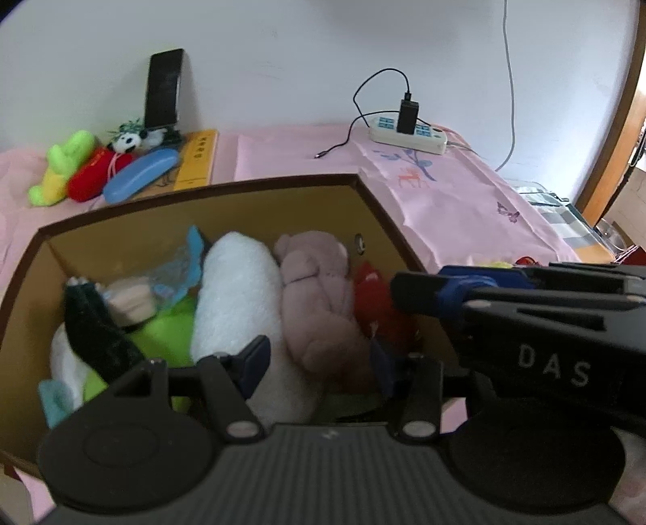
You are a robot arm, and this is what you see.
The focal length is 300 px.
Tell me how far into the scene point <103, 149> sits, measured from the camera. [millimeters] 417 mm.
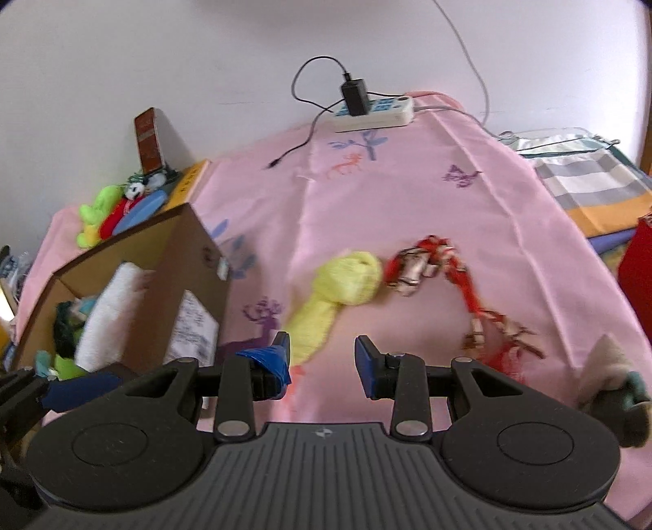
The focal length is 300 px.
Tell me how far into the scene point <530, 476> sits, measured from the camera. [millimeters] 36 mm.
